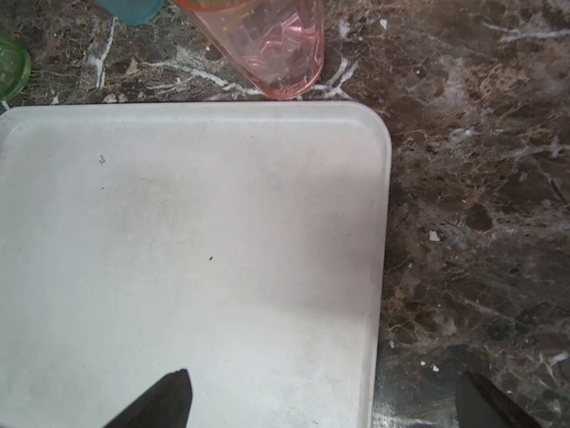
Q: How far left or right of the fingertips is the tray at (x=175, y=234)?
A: 11.9 cm left.
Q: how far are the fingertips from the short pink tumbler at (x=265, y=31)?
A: 16.3 cm.
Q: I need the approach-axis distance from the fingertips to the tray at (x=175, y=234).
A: 13.5 cm.
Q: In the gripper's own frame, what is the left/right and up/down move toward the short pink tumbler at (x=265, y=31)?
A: 3.2 cm left / 11.0 cm up.
